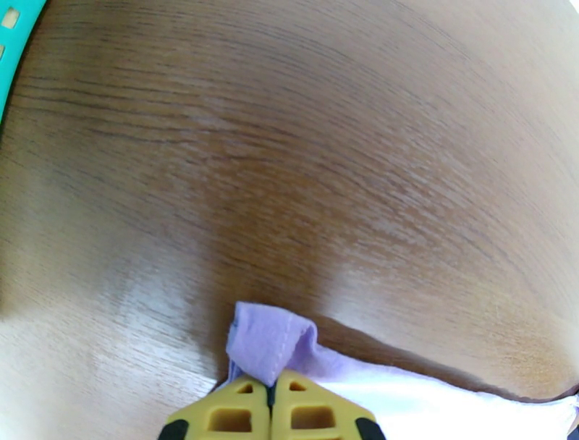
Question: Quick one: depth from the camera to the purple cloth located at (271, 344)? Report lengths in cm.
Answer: 8.0 centimetres.

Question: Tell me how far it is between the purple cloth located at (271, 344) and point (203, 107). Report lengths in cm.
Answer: 6.5 centimetres.

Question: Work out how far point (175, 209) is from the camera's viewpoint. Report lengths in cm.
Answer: 7.6 centimetres.

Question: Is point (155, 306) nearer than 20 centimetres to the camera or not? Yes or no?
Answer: Yes.

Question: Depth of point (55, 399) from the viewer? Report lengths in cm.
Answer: 9.5 centimetres.

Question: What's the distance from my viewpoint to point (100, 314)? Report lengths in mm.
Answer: 83 millimetres.

